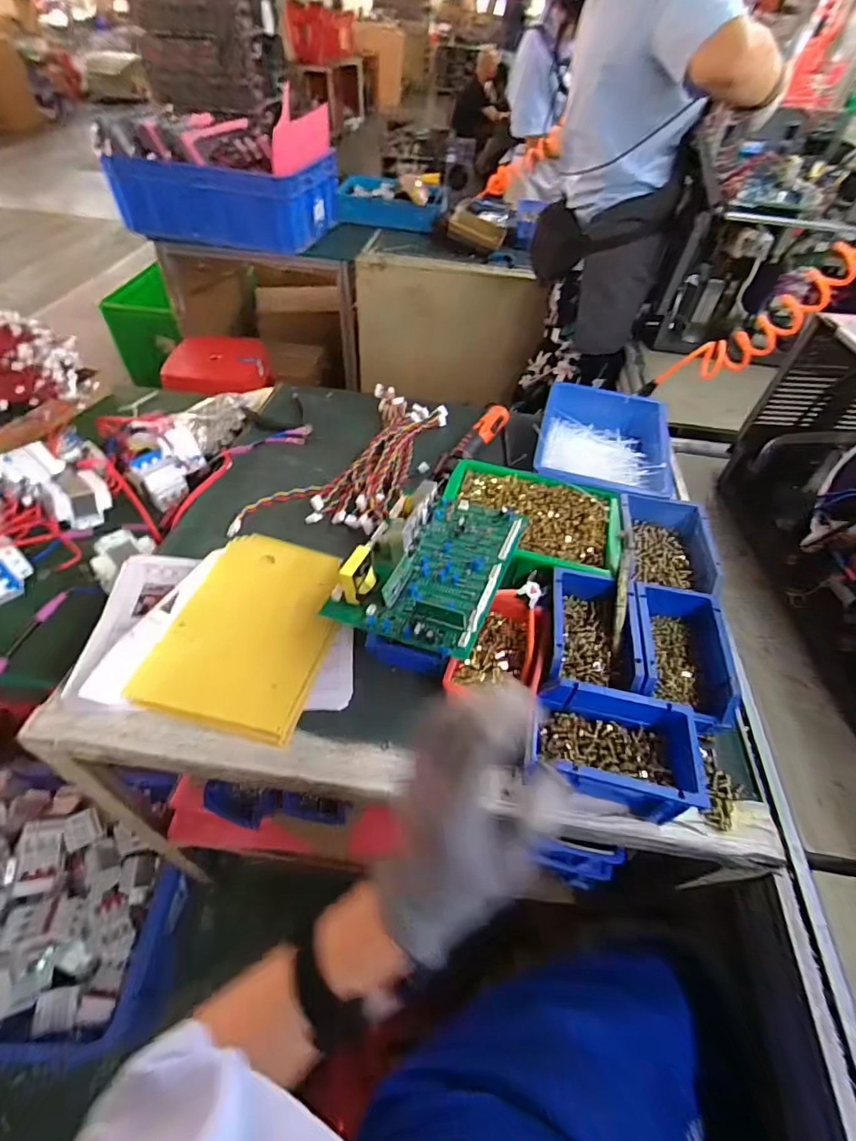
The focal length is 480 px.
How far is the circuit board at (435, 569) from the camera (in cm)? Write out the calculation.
Endpoints: (457, 499), (392, 643)
Actual size ≈ 19.1 cm
Size in pixels = sqrt((457 - 392)^2 + (643 - 499)^2) = 158 px
Depth = focal length * actual size / size in pixels = 480 * 19.1 / 158 = 58.0 cm
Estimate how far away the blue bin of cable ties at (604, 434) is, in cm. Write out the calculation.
Endpoints: (539, 431), (673, 457)
Actual size ≈ 23.4 cm
Size in pixels = sqrt((673 - 539)^2 + (457 - 431)^2) = 136 px
Depth = focal length * actual size / size in pixels = 480 * 23.4 / 136 = 82.6 cm
